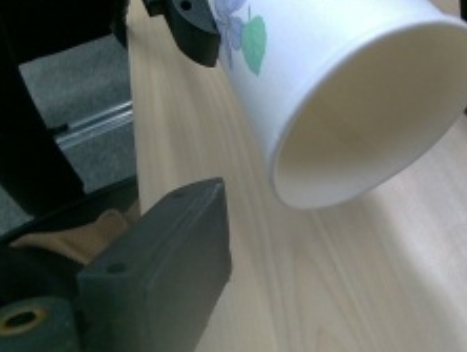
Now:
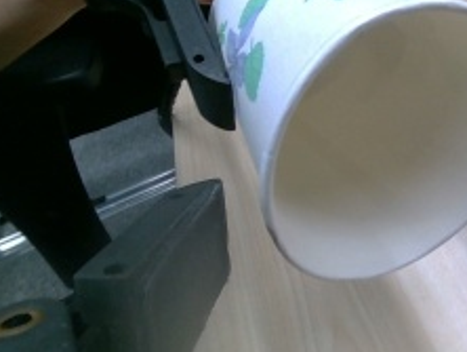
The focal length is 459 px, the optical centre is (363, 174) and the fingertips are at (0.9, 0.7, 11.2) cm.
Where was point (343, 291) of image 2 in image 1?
[306, 216]
